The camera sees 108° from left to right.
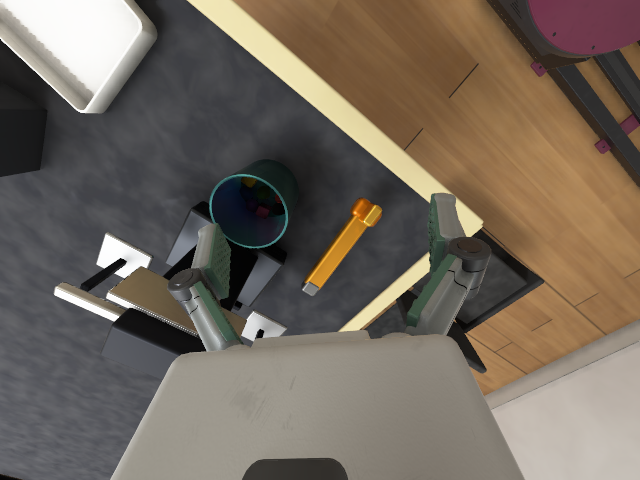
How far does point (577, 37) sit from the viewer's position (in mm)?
600

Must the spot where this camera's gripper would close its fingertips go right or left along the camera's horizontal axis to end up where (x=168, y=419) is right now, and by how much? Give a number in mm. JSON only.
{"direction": "left", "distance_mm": 35}

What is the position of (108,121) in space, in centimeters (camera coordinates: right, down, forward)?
(-29.0, -16.2, 31.7)

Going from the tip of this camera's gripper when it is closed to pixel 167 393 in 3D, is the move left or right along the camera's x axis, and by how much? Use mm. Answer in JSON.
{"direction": "left", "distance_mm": 38}

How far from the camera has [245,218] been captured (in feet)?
1.094

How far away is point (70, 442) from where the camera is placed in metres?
0.800

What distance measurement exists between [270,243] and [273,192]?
0.103 metres

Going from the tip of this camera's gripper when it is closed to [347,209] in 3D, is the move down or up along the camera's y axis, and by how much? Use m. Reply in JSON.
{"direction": "up", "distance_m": 0.037}

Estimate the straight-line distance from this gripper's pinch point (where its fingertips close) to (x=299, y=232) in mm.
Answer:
228

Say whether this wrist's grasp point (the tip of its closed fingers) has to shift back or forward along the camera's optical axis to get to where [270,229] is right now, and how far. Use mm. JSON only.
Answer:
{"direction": "forward", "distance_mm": 167}

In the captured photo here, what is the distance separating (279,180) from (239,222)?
8.8 centimetres

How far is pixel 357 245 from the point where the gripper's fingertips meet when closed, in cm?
24.1

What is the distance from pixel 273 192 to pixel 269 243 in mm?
103

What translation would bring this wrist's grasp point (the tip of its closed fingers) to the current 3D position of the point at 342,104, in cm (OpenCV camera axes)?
(2.7, -15.8, 13.1)

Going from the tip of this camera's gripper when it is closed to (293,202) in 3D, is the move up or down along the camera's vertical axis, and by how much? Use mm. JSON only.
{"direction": "up", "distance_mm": 38}

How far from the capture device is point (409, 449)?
4.1 cm

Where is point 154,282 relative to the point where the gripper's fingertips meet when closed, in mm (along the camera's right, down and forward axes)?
(-162, 52, 66)

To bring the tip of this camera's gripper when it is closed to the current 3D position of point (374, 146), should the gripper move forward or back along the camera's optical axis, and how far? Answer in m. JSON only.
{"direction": "forward", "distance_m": 0.152}

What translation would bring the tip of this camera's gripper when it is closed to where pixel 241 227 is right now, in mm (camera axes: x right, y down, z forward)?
(-107, -6, 154)

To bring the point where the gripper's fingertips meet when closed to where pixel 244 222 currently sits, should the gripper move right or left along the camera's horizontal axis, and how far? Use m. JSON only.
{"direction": "left", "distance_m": 0.108}
